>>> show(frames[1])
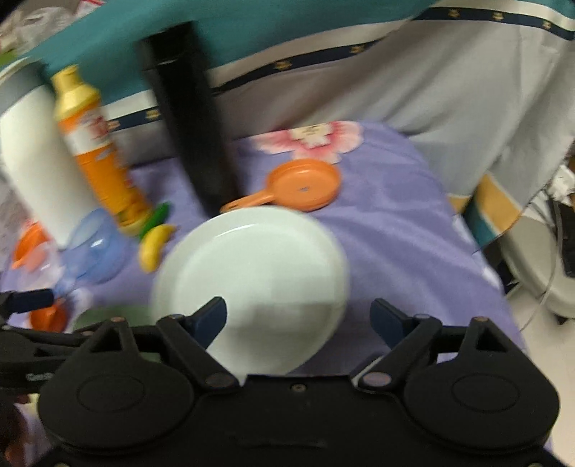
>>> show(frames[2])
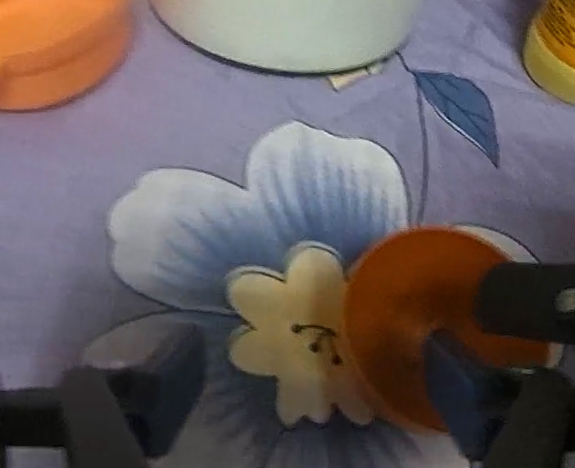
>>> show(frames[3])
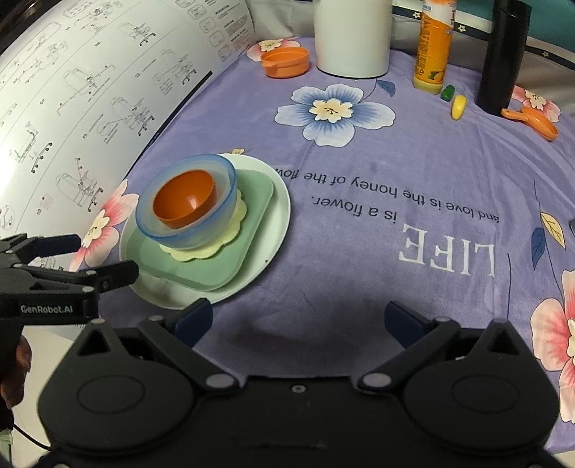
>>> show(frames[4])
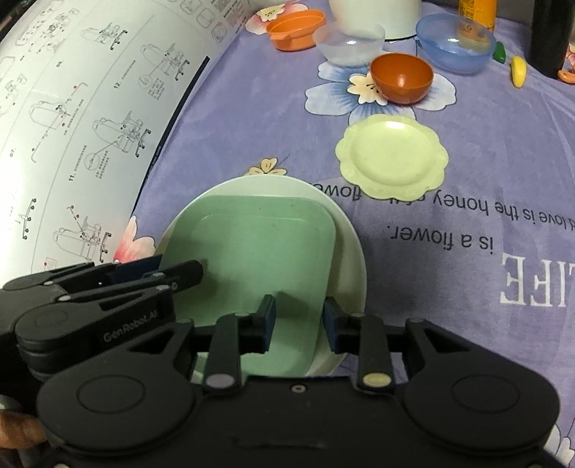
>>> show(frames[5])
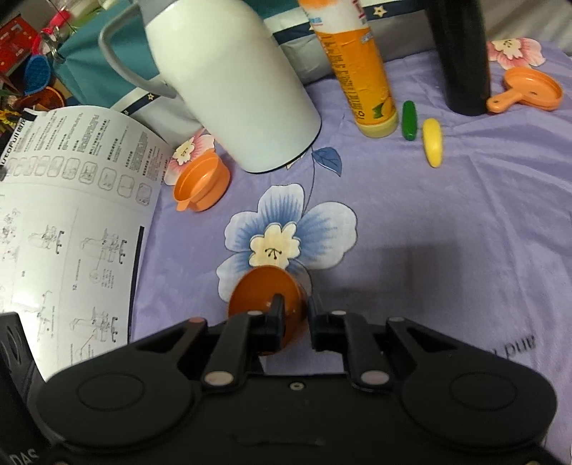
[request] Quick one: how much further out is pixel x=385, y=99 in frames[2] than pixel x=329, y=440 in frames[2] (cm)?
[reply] 8.1
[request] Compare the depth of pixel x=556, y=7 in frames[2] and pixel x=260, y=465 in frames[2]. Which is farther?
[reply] pixel x=556, y=7 in frames[2]
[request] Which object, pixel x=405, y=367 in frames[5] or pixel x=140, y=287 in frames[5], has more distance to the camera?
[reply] pixel x=140, y=287 in frames[5]
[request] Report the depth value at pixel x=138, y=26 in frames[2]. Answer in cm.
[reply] 27.3
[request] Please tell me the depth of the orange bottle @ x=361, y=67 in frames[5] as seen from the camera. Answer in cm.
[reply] 21.9
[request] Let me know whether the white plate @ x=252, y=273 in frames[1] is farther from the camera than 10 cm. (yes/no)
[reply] yes
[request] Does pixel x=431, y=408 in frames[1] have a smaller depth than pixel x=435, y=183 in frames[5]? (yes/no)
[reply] yes
